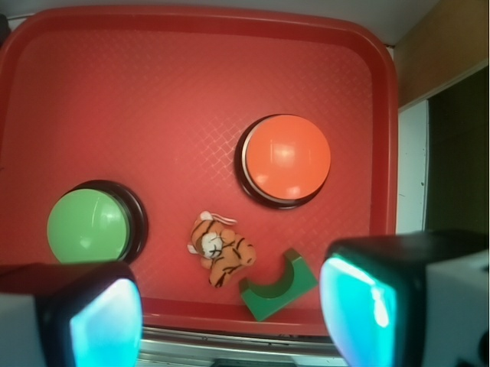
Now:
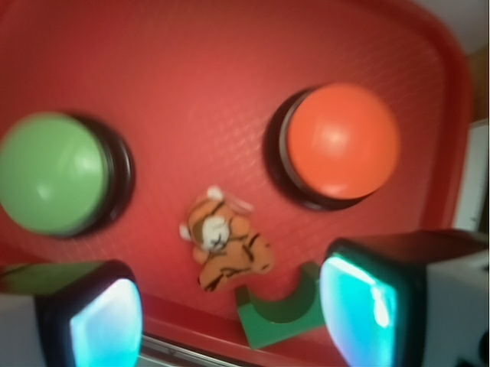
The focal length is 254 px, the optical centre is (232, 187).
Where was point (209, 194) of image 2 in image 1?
[202, 217]
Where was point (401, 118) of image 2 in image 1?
[339, 120]
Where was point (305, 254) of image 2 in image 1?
[286, 243]
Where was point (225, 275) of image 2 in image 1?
[227, 273]
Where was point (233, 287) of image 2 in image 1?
[238, 280]
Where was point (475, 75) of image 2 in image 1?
[399, 64]
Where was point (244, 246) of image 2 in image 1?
[233, 249]
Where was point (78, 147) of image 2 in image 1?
[102, 206]
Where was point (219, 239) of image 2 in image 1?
[215, 248]
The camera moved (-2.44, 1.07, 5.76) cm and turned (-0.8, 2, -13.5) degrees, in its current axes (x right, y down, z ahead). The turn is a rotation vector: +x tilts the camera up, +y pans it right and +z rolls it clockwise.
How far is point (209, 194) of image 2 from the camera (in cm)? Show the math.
Same point in image 1: (202, 217)
Lens distortion: small
Without the rotation = (202, 217) rotated by (0.8, -2, 13.5) degrees = (187, 205)
Disparity in x = 187 - 209 = -22 px
Pixels from centre = 187 - 232 = -45 px
Depth = (focal length * move right - pixels from centre * move ahead) / disparity = (254 * (-2.44) - (-45) * 5.76) / (-22) = (-619.76 - (-259.2)) / (-22) = -360.56 / (-22) = 16.4 cm
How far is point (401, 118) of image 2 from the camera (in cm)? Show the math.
Same point in image 1: (339, 120)
Lens distortion: too large to triangulate
Estimated depth ≈ 19.4 cm
